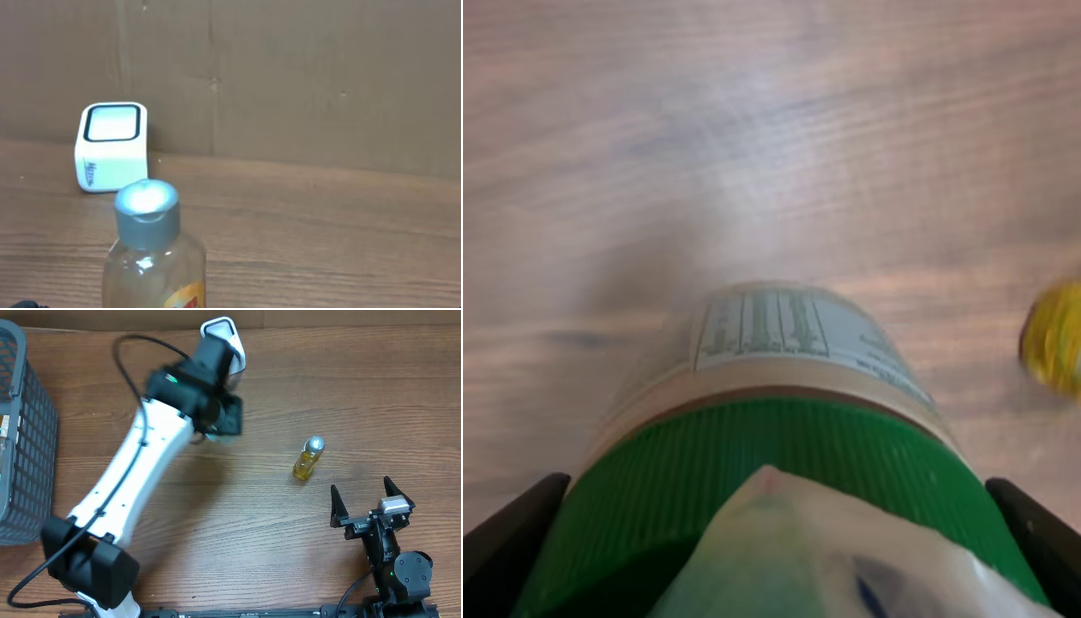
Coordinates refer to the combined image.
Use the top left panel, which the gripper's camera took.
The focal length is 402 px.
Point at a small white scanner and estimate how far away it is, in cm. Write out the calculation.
Location: (114, 145)
Edges: (75, 147), (146, 147)
Apparent size = 146 - 75 = 71 px
True size ~ 8.8 cm
Distance = focal length * true size / apparent size = 402 * 8.8 / 71 = 49.8 cm
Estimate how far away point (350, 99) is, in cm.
58.2
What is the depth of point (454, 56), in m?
0.534
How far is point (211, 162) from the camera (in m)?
0.629
